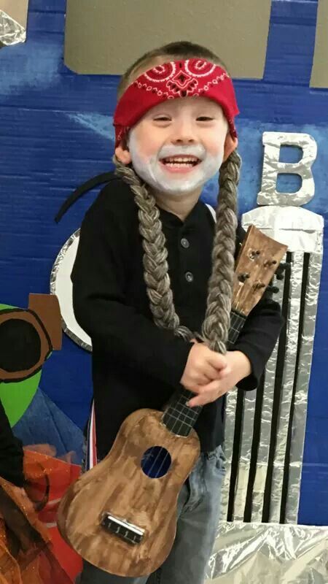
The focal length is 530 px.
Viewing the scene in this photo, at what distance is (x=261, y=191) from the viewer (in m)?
1.35

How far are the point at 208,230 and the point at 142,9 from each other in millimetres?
670

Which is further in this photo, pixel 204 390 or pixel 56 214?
pixel 56 214

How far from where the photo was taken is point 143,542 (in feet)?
2.75

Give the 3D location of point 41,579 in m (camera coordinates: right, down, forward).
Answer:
(-0.26, 0.61, 1.12)

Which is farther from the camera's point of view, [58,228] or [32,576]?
[58,228]

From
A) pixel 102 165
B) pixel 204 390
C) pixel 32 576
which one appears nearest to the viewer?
pixel 204 390

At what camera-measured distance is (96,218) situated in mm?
848

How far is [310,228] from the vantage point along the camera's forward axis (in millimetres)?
1358

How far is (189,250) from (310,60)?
74cm

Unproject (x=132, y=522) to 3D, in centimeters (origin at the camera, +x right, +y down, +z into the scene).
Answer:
(-5, 36, 84)

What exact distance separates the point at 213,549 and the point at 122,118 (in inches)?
45.0

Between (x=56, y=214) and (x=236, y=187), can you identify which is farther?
(x=56, y=214)

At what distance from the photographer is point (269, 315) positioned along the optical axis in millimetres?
932

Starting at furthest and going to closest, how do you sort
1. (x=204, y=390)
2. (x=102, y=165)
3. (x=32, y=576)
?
(x=102, y=165) > (x=32, y=576) > (x=204, y=390)

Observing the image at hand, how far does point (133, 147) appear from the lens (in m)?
0.85

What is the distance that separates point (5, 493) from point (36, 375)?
344mm

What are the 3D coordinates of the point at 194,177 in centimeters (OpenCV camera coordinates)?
(5, -18, 85)

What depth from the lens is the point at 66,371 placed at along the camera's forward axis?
1.40m

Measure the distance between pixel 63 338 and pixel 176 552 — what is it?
0.62 meters

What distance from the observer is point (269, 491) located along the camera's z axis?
1.44 metres

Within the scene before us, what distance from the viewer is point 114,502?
0.84m

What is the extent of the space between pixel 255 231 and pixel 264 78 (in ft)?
1.95
